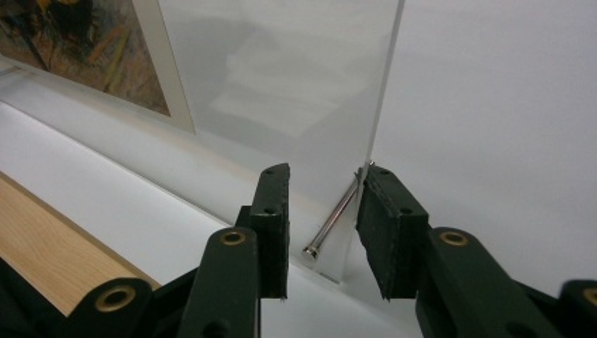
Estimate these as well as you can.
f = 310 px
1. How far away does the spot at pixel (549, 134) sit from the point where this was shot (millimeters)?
170 mm
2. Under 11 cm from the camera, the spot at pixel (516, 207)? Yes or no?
No
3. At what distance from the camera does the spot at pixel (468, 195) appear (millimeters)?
154 mm
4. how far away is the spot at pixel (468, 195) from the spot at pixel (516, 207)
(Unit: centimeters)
2.2 cm
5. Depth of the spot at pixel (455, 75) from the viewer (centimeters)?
20.6 cm
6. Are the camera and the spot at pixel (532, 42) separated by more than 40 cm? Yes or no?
No
